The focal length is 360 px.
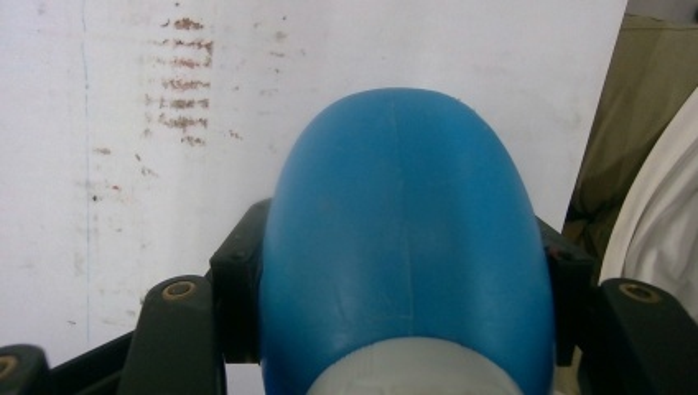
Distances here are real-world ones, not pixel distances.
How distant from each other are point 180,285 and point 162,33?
195 millimetres

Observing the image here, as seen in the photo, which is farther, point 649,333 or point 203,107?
point 203,107

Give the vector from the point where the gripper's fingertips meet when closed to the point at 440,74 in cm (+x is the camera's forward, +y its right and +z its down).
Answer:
(9.7, 4.4, -7.9)

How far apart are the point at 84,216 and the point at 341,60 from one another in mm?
200

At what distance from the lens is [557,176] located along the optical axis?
217 millimetres

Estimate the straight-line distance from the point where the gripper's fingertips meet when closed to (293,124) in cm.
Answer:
12.7

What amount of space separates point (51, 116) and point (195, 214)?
0.110 meters

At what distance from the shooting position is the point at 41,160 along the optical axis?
233mm

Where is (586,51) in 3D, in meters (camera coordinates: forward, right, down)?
(0.203, 0.138, -0.084)

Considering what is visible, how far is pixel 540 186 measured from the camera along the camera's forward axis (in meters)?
0.219

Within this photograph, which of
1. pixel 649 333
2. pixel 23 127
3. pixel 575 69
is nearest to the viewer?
pixel 649 333

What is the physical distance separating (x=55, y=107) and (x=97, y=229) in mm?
82

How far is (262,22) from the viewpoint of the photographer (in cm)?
20.9

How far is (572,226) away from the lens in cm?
36.4

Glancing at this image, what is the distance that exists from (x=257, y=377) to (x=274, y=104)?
19.3 cm

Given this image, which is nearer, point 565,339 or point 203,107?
point 565,339

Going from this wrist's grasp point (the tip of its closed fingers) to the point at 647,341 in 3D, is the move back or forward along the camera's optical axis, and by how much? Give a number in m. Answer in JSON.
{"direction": "back", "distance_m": 0.053}

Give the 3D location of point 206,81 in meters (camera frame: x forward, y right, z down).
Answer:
(0.218, -0.086, -0.071)

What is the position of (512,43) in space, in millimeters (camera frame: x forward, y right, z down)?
(204, 96, -89)

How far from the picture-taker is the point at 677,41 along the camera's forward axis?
0.293 metres

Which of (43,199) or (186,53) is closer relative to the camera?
(186,53)

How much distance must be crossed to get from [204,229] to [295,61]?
0.404 feet

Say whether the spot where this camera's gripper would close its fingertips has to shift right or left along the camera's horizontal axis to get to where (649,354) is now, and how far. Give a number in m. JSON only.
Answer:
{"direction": "right", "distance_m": 0.038}

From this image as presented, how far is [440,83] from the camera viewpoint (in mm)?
211

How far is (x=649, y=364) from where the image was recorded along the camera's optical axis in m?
0.055

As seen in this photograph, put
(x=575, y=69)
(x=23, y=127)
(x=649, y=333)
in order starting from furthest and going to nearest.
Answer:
(x=23, y=127) → (x=575, y=69) → (x=649, y=333)

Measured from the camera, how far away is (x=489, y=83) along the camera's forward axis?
0.209 metres
